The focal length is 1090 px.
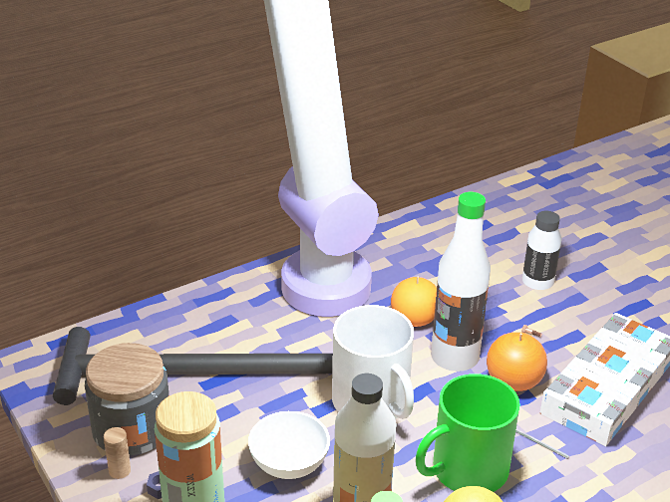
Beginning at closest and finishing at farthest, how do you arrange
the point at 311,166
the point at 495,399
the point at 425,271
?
the point at 495,399
the point at 311,166
the point at 425,271

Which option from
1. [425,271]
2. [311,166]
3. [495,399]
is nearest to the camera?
[495,399]

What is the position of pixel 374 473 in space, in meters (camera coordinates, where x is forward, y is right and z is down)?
(1.088, 0.039, 0.222)

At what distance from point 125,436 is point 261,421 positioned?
15.0cm

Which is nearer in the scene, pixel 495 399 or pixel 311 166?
pixel 495 399

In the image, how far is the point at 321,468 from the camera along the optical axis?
1200mm

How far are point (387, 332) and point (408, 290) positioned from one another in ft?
0.334

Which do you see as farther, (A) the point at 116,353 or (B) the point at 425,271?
(B) the point at 425,271

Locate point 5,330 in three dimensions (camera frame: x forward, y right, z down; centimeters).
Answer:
(249.3, -75.0, 18.1)

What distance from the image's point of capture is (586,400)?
1.242 m

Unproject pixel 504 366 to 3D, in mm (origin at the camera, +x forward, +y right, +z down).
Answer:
(1268, 197, 133)

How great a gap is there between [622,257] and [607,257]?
21 mm

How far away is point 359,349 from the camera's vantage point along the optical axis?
1.300 m

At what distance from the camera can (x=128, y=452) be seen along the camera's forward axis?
1.174 m

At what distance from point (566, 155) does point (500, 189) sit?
15.7 centimetres

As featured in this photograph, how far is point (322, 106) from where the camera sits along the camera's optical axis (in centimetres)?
124.3

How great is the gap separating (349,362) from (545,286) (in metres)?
0.373

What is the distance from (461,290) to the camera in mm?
1257

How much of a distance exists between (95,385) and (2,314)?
1472 millimetres

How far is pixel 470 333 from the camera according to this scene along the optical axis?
4.255 feet

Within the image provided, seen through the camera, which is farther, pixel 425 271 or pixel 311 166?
pixel 425 271

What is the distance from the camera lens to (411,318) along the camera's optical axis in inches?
53.84

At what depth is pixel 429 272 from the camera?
1491 millimetres
